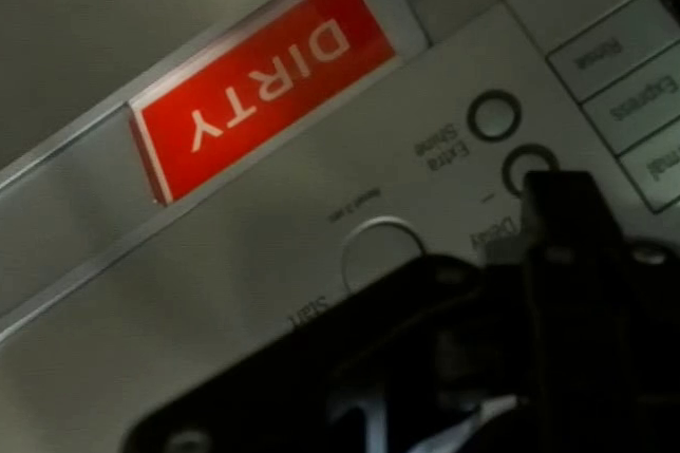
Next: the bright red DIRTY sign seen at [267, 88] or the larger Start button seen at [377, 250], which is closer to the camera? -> The larger Start button.
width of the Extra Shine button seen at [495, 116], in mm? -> Around 13 mm, I'd say.
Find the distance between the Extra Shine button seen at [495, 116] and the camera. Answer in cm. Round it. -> The Extra Shine button seen at [495, 116] sits about 19 cm away.
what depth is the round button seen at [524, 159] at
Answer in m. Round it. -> Roughly 0.18 m from the viewpoint.
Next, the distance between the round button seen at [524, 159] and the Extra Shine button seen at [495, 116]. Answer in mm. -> Around 13 mm, point to point.
